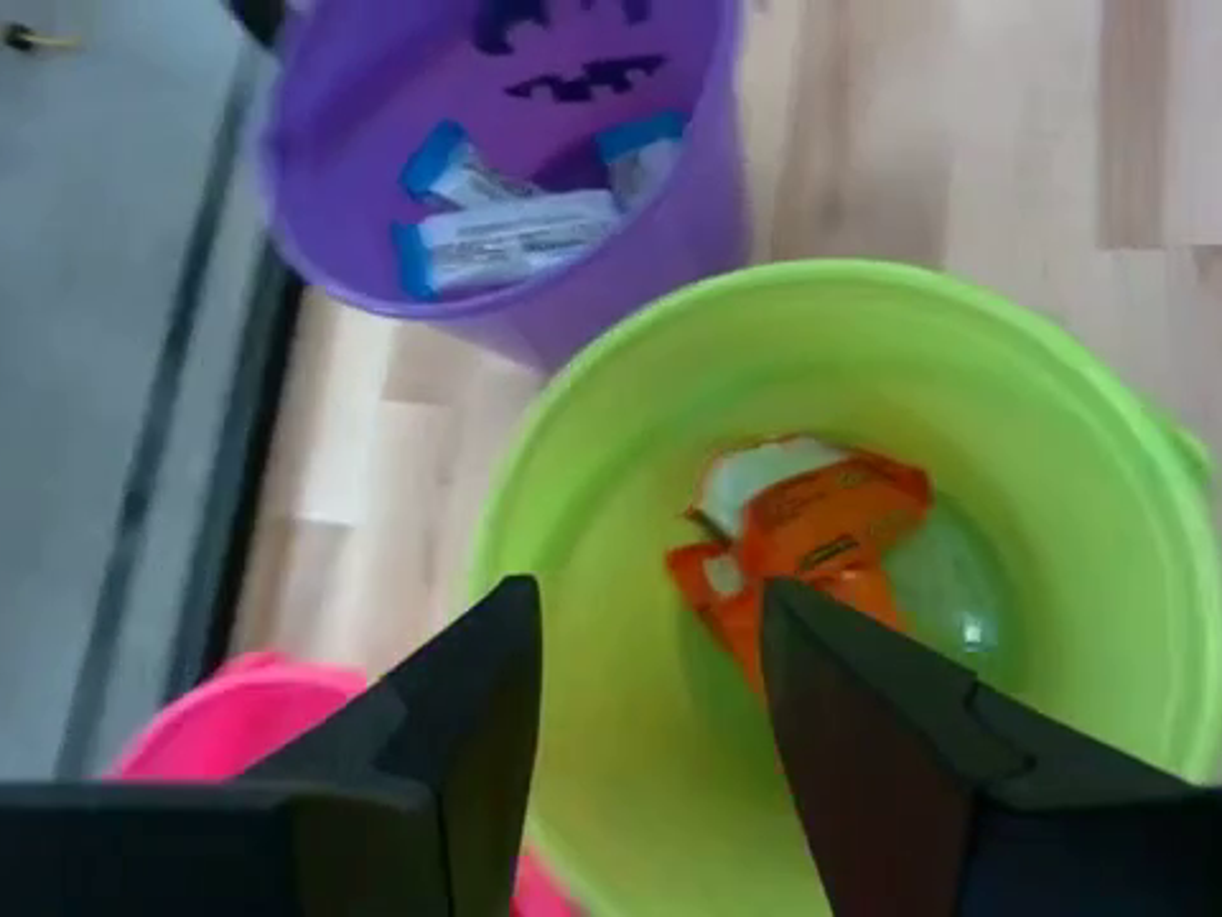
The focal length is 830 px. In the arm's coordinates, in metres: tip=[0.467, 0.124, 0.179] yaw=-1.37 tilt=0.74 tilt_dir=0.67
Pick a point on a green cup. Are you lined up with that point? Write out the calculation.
Green cup: at (877, 411)
Where the gripper would land, going straight down: (823, 675)
Error right in the picture ≈ 0.027 m
Error up in the picture ≈ 0.068 m
Picture right, in the arm's axes = (cos(yaw), sin(yaw)) = (cos(-1.37), sin(-1.37)) = (0.199, -0.980)
Picture up, in the arm's axes = (-sin(yaw), cos(yaw)) = (0.980, 0.199)
Move = error right × picture right + error up × picture up = 0.027 × (0.199, -0.980) + 0.068 × (0.980, 0.199) = (0.072, -0.013) m
New position = tip + move = (0.467, 0.124) + (0.072, -0.013) = (0.539, 0.111) m
Distance to move = √(0.072² + (-0.013)²) = 0.073 m
Lined up (within 0.02 m)? 0.073 ≥ 0.02, so no
